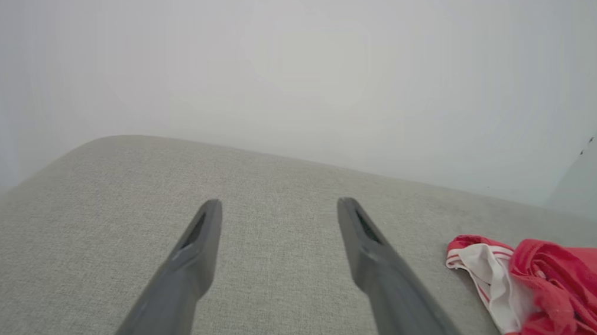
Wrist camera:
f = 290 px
**Question:** So how far away from us is the garment located at (573, 289) in this picture?
**Answer:** That's 23.8 cm.

**Question:** Where along the depth axis is point (134, 41), counting from the camera?
**Answer:** 54.8 cm, roughly.

**Question:** What's the camera depth reading for point (139, 5)?
**Answer:** 51.7 cm from the camera.

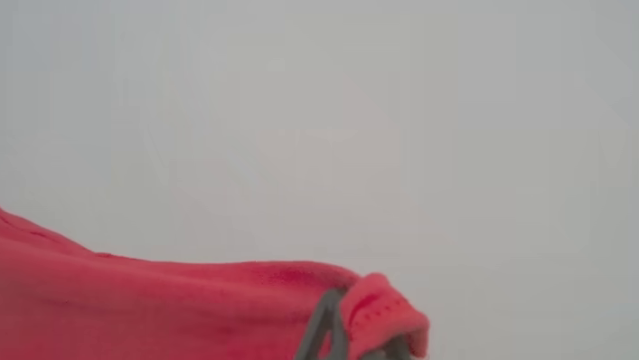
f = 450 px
**Question:** So how far away from us is point (316, 107) in this picture?
**Answer:** That's 45.0 cm.

**Question:** Where along the depth axis is point (483, 279), counting from the camera?
**Answer:** 40.8 cm, roughly.

**Question:** What's the camera depth reading for point (495, 40)?
**Answer:** 44.3 cm from the camera.

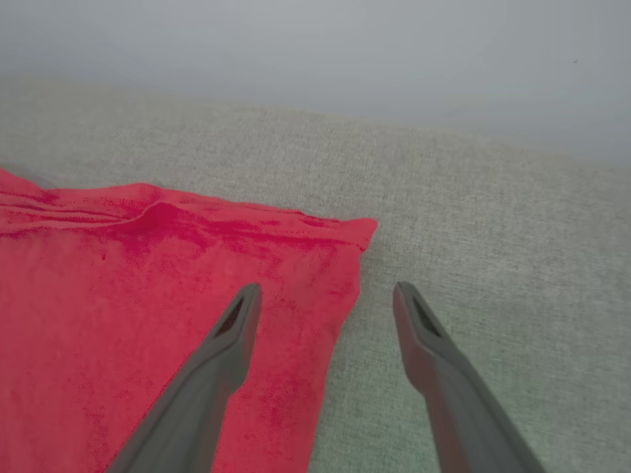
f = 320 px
**Question:** So how far away from us is the pale wall located at (320, 52) in this picture?
**Answer:** That's 32.0 cm.

**Question:** Where along the depth axis is point (519, 170), counting from the camera?
**Answer:** 19.1 cm, roughly.

**Question:** What's the camera depth reading for point (250, 39)?
**Answer:** 32.2 cm from the camera.

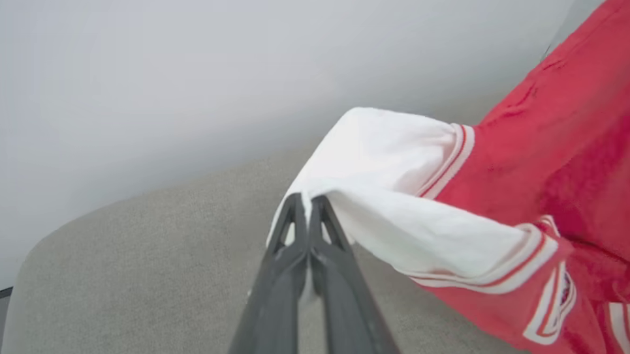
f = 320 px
**Question:** So how far away from us is point (76, 6) in this picture?
**Answer:** That's 34.0 cm.

**Question:** Where along the depth axis is the pale wall located at (153, 26), counting from the camera?
**Answer:** 38.4 cm, roughly.

**Question:** What's the camera depth reading for point (192, 126)?
**Answer:** 52.2 cm from the camera.

